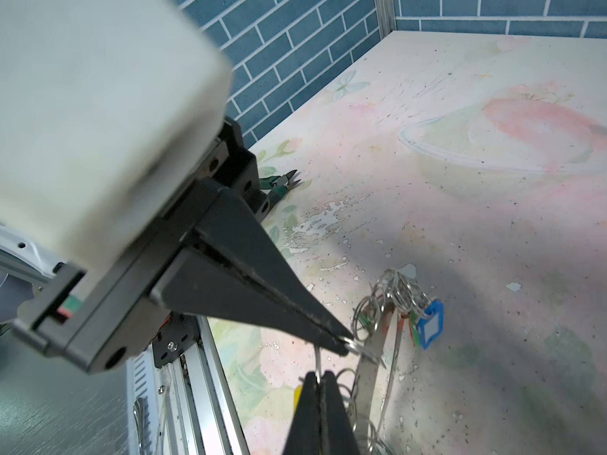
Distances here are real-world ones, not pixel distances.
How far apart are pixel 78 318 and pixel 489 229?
34.7cm

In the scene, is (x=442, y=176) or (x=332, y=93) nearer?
(x=442, y=176)

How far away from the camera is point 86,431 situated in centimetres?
35.8

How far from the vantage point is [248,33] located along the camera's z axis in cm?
57.4

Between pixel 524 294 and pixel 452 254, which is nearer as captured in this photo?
pixel 524 294

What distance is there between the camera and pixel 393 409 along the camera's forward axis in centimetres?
22.6

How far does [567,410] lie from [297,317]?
0.24m

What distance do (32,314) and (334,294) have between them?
27.4cm

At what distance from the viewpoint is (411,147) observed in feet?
1.34

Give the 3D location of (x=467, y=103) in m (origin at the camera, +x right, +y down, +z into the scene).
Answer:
(0.269, -0.189, 0.412)

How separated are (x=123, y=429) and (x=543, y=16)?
34.83 inches

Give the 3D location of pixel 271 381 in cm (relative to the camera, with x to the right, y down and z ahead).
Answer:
(-3.7, 16.7, 29.1)

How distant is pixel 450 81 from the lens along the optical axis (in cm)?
46.2

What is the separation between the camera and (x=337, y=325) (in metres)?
0.10

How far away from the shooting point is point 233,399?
299 millimetres

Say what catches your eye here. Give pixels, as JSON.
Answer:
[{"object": "blue tag", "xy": [430, 322]}]

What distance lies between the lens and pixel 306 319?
3.65 inches
